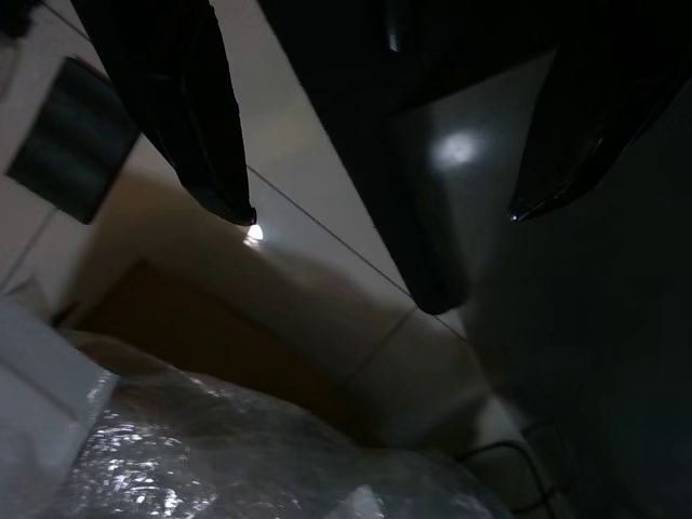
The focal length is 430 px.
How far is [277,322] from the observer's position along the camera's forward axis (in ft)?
2.499

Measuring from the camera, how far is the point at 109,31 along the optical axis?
2.35 inches

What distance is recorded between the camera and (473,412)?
0.864 meters

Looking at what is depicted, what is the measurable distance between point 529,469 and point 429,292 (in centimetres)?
42.0

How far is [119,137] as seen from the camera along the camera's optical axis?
64.7cm

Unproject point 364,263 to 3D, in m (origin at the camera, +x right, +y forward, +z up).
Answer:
(0.031, 0.743, 0.008)

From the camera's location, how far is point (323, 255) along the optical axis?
2.388 feet

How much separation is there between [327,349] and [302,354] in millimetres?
46

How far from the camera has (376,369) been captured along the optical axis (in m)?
0.816

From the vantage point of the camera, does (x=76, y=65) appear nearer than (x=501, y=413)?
Yes

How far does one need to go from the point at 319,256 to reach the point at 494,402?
0.470 meters

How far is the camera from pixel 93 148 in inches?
25.40

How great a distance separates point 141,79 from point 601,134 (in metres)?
0.081

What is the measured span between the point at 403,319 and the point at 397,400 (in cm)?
17.3

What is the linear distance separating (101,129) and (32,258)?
0.241 meters

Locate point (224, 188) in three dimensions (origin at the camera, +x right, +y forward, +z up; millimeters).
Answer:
(-27, 93, 17)

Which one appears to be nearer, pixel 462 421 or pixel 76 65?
pixel 76 65

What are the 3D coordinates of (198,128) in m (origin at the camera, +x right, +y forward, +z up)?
(-0.026, 0.074, 0.024)

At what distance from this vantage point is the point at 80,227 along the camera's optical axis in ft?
2.200

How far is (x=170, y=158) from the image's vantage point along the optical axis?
3.13 inches
